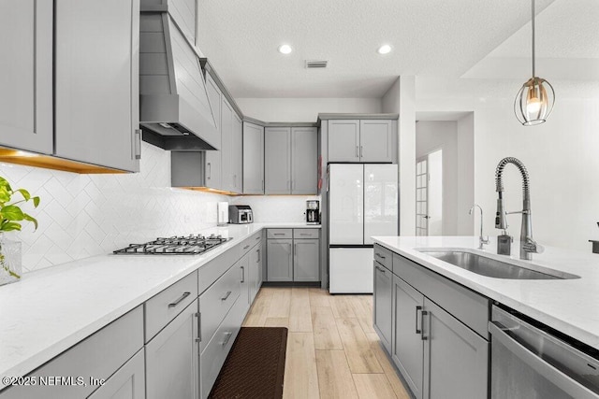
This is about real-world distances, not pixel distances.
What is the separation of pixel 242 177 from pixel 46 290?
10.6 feet

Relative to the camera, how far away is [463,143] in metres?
5.25

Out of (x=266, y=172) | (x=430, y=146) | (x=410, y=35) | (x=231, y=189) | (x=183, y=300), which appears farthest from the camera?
(x=430, y=146)

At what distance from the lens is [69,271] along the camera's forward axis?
4.26 feet

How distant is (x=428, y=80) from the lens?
13.8 ft

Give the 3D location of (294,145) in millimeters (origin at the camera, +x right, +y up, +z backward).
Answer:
(-79, 833, -4582)

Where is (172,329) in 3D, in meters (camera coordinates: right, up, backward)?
(-0.52, -0.54, -1.23)

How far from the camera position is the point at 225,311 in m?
2.09

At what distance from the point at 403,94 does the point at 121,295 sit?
403cm

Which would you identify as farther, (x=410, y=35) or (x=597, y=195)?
(x=597, y=195)

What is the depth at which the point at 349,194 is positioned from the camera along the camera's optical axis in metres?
3.90

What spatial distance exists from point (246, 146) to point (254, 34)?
159 cm

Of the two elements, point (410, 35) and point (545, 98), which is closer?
point (545, 98)

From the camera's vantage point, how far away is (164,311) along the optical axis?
3.77 feet

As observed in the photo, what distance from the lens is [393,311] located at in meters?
2.05

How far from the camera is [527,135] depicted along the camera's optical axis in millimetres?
5062

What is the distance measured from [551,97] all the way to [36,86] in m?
6.43

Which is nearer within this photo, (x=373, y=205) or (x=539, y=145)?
(x=373, y=205)

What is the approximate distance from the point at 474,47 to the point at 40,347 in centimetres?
414

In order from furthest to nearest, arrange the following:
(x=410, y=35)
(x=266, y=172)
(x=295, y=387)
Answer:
(x=266, y=172) → (x=410, y=35) → (x=295, y=387)

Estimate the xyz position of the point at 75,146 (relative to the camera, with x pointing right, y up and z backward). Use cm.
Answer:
(-80, 19, -106)

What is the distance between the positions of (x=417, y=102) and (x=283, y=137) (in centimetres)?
230

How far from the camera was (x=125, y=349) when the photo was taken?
0.90m
